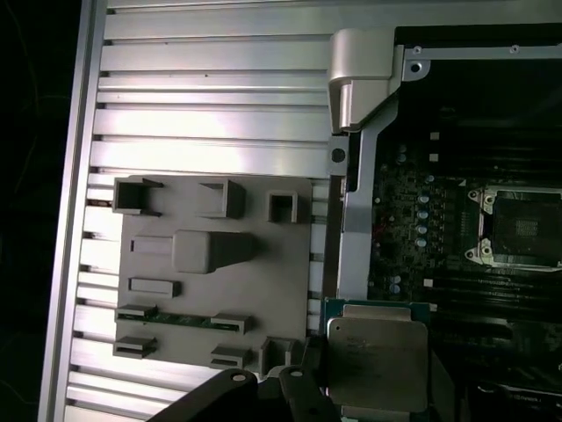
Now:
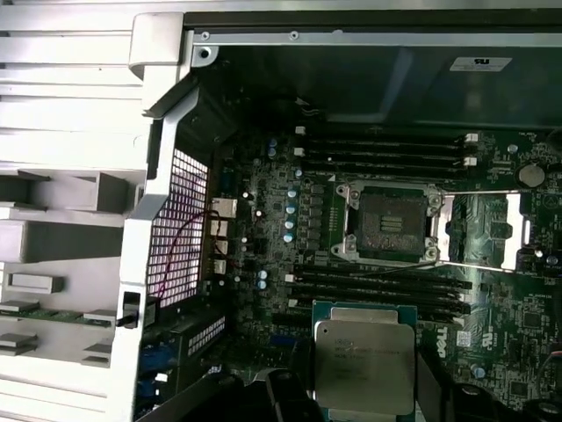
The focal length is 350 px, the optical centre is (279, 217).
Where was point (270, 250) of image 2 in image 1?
[400, 254]
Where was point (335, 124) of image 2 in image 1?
[466, 129]
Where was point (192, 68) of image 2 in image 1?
[402, 82]
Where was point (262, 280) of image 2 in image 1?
[396, 284]
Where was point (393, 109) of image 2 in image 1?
[541, 115]
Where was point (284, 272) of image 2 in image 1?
[417, 277]
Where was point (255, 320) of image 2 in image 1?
hidden
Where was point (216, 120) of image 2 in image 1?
hidden
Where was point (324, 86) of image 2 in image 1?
[486, 95]
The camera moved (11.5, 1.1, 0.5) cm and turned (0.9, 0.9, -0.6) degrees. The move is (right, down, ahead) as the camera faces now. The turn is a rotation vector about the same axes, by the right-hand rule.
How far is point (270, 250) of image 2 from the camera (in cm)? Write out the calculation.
In image 1: (400, 254)
Lens distortion: small
With the camera's turn undone = (400, 254) rotated by (-0.9, -0.9, 0.6) degrees = (394, 261)
Parallax in x = 394 - 270 = 124 px
Pixels from centre = 394 - 279 = 115 px
Depth = (focal length * move right - pixels from centre * move ahead) / parallax = (350 * 11.5 - 115 * 0.5) / 124 = (4025 - 57.5) / 124 = 3967.5 / 124 = 32.0 cm
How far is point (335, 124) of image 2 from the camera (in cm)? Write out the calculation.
In image 1: (466, 129)
Lens distortion: small
With the camera's turn undone = (466, 129) rotated by (-0.9, -0.9, 0.6) degrees = (459, 137)
Parallax in x = 459 - 335 = 124 px
Pixels from centre = 459 - 279 = 180 px
Depth = (focal length * move right - pixels from centre * move ahead) / parallax = (350 * 11.5 - 180 * 0.5) / 124 = (4025 - 90) / 124 = 3935 / 124 = 31.7 cm
